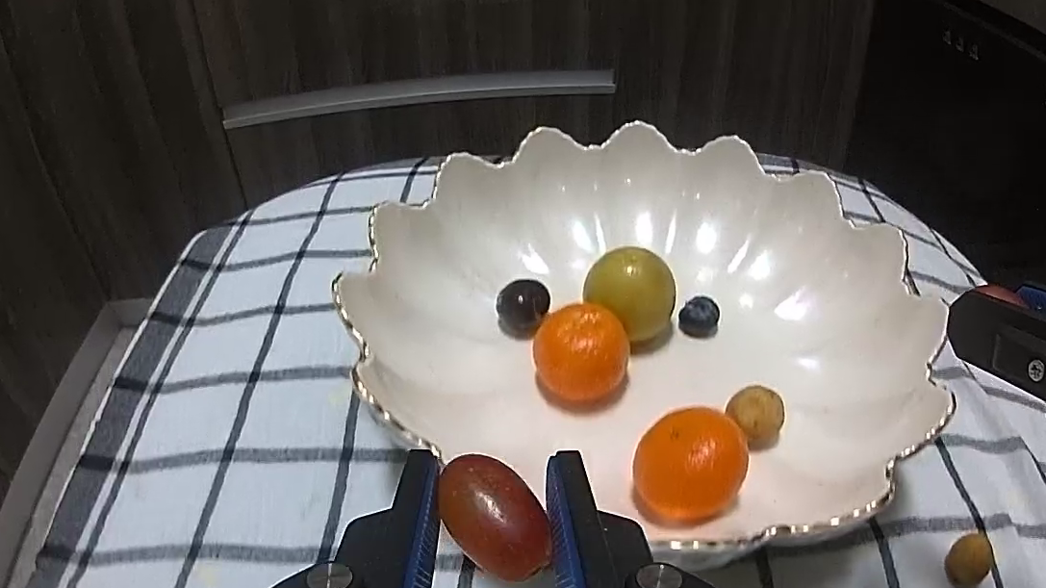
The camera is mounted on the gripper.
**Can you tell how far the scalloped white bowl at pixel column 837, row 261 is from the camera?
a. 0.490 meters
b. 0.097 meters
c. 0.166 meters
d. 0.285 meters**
d

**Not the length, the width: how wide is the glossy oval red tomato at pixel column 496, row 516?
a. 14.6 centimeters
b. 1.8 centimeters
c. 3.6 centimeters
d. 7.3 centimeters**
b

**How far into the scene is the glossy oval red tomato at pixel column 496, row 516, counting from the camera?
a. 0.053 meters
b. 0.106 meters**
b

